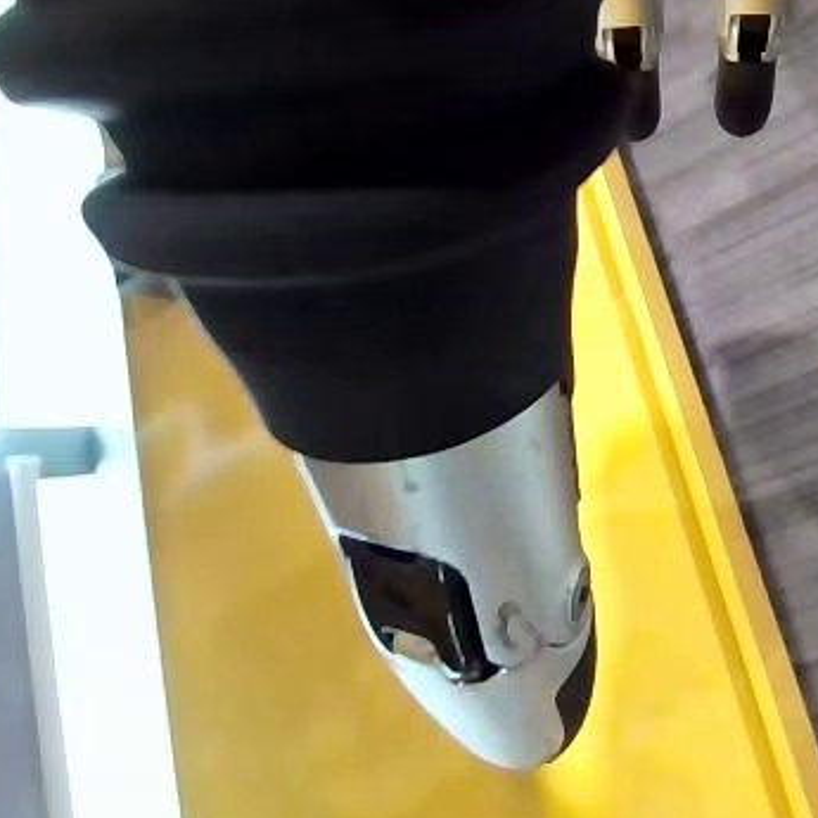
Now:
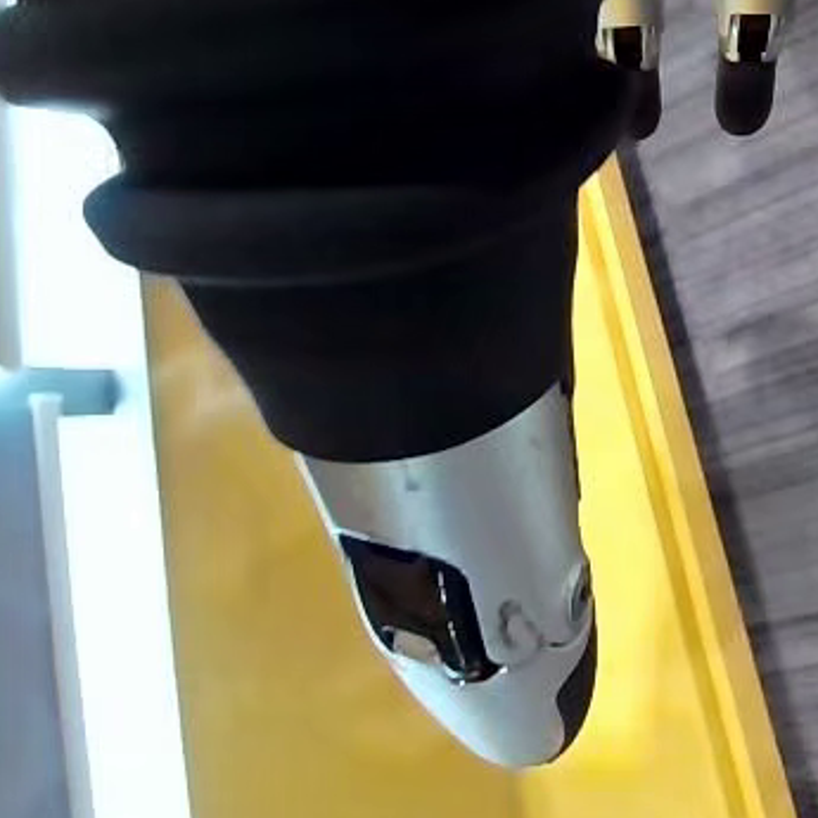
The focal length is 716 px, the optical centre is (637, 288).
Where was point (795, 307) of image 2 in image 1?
[814, 327]
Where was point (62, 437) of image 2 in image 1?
[42, 500]
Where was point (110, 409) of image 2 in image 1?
[92, 468]
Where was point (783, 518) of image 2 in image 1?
[811, 550]
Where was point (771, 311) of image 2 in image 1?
[790, 333]
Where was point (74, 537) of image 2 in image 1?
[58, 606]
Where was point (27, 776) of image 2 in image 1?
out of view
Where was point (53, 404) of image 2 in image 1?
[31, 466]
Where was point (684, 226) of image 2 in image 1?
[693, 250]
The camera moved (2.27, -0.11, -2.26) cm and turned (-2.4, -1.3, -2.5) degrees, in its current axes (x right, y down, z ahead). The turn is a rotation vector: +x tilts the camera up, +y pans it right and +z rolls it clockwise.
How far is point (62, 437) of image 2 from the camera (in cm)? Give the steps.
In image 1: (42, 500)
Lens distortion: small
Without the rotation = (42, 500) rotated by (2.4, 1.3, 2.5) degrees = (67, 439)
Parallax in x = 67 - 62 = 5 px, too small to triangulate
Depth by eye ≈ 87.4 cm
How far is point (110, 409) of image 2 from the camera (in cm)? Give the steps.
In image 1: (92, 468)
Lens distortion: small
Without the rotation = (92, 468) rotated by (2.4, 1.3, 2.5) degrees = (115, 411)
Parallax in x = 115 - 110 = 5 px, too small to triangulate
Depth by eye ≈ 94.1 cm
